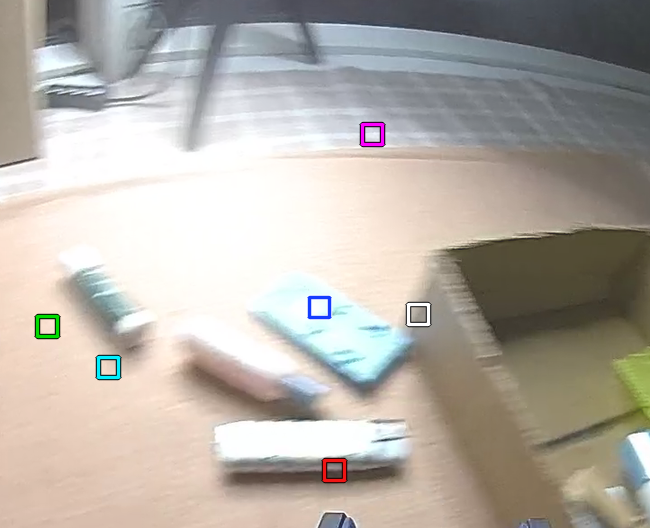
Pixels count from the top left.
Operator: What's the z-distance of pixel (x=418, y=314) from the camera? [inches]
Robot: 10.5
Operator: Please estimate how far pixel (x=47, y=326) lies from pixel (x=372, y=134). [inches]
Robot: 11.0
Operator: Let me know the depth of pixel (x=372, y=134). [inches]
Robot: 17.2
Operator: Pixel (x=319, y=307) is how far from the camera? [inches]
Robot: 11.4
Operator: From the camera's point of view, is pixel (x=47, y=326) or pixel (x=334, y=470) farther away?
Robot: pixel (x=47, y=326)
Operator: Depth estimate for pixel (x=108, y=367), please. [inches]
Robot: 10.0
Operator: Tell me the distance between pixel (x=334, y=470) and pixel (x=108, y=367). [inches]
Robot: 4.7
